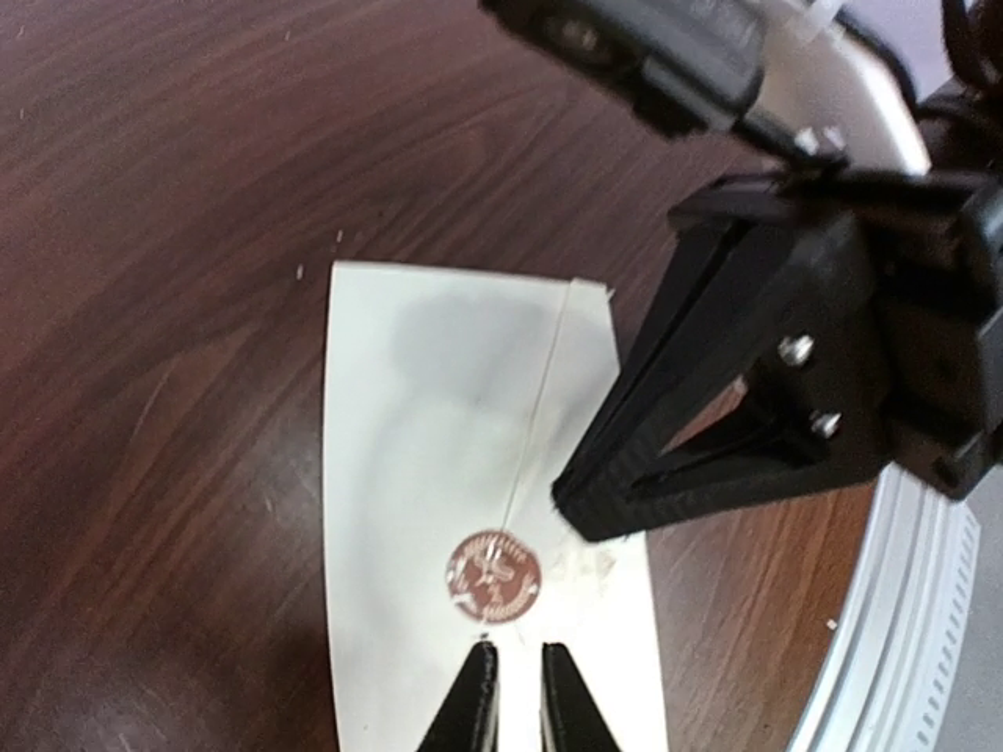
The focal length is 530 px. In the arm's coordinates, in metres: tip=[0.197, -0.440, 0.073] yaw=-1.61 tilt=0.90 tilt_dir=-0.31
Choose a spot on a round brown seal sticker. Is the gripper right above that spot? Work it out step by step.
Round brown seal sticker: pixel (492, 572)
Spot straight below the gripper: (451, 647)
Gap right in the picture ≈ 0.013 m
Gap up in the picture ≈ 0.025 m
Picture right, in the arm's axes = (cos(yaw), sin(yaw)) = (cos(-1.61), sin(-1.61)) = (-0.039, -0.999)
Picture up, in the arm's axes = (-sin(yaw), cos(yaw)) = (0.999, -0.039)
Move = gap right · picture right + gap up · picture up = 0.013 · (-0.039, -0.999) + 0.025 · (0.999, -0.039) = (0.024, -0.014) m
Target = tip + move = (0.197, -0.440) + (0.024, -0.014) = (0.221, -0.454) m
Length of the move = √(0.024² + (-0.014)²) = 0.028 m
Lined up (within 0.02 m)? 0.028 ≥ 0.02, so no
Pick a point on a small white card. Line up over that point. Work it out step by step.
Small white card: pixel (467, 379)
Spot straight below the gripper: (451, 647)
Gap right in the picture ≈ 0.001 m
Gap up in the picture ≈ 0.090 m
Picture right, in the arm's axes = (cos(yaw), sin(yaw)) = (cos(-1.61), sin(-1.61)) = (-0.039, -0.999)
Picture up, in the arm's axes = (-sin(yaw), cos(yaw)) = (0.999, -0.039)
Move = gap right · picture right + gap up · picture up = 0.001 · (-0.039, -0.999) + 0.090 · (0.999, -0.039) = (0.090, -0.005) m
Target = tip + move = (0.197, -0.440) + (0.090, -0.005) = (0.287, -0.445) m
Length of the move = √(0.090² + (-0.005)²) = 0.090 m
Lined up already (within 0.02 m)? 0.090 ≥ 0.02, so no
